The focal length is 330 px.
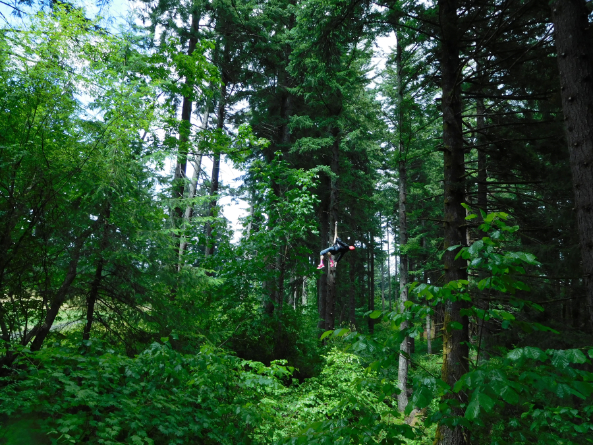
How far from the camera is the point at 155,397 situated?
3697mm

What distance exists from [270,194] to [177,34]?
722cm

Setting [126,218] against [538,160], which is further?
[538,160]

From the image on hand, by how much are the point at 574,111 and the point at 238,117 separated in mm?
13772

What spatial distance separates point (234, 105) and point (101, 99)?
10964 millimetres

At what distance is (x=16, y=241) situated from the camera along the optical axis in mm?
4375

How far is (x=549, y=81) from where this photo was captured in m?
5.52

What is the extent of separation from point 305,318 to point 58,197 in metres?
8.14

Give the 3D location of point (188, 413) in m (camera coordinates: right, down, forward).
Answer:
(-1.36, 2.38, 4.07)

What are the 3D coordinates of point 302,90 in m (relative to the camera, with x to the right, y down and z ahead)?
(0.23, -5.52, 13.63)

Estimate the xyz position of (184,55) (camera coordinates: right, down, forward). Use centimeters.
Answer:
(-245, -366, 714)

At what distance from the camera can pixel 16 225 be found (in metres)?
4.33

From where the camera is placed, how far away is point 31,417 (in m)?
3.12

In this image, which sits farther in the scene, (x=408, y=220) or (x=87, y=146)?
(x=408, y=220)

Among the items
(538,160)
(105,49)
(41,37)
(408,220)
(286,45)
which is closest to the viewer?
(41,37)

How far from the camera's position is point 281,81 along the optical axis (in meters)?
15.2

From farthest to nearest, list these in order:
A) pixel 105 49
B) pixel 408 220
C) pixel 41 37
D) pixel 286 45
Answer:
pixel 286 45 > pixel 408 220 > pixel 105 49 > pixel 41 37

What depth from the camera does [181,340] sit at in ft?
19.7

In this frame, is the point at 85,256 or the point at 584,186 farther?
the point at 85,256

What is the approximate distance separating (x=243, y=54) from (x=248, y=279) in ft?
33.8

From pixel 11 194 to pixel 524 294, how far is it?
1056cm

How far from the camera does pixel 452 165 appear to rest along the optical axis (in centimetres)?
556

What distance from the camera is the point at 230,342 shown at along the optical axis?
8.42 metres
